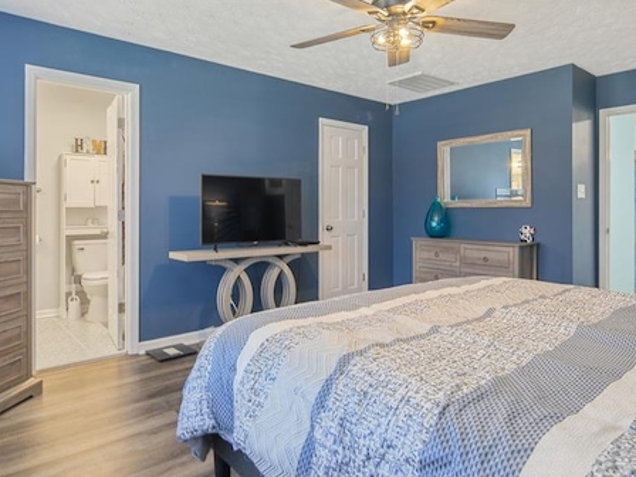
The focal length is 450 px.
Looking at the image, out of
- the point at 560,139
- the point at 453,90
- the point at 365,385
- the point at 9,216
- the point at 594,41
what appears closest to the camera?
the point at 365,385

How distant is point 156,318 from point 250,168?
159cm

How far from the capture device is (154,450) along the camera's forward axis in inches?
87.3

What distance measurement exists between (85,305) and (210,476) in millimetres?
3739

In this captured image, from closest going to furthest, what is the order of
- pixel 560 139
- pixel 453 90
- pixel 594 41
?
pixel 594 41 < pixel 560 139 < pixel 453 90

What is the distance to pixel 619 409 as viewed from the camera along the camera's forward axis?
100 cm

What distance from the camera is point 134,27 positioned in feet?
10.5

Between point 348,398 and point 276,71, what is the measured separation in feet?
12.1

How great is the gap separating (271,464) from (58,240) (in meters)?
4.63

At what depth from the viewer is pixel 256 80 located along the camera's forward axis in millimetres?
4265

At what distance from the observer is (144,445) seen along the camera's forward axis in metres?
2.27

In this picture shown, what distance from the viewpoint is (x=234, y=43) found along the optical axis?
3.49 meters

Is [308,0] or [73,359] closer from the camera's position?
[308,0]

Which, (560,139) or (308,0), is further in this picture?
(560,139)

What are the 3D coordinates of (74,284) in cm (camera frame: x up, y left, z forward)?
(-50, 267, 502)

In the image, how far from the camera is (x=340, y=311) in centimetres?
185

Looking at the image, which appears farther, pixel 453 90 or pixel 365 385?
pixel 453 90

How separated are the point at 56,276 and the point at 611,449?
5.35 metres

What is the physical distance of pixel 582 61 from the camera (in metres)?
3.79

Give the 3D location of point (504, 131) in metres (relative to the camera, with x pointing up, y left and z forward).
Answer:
(1.09, -1.89, 4.41)

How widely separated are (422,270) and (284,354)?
139 inches

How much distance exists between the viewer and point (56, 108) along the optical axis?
493 centimetres

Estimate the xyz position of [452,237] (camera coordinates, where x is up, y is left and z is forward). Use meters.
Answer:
(0.01, -1.50, 4.91)
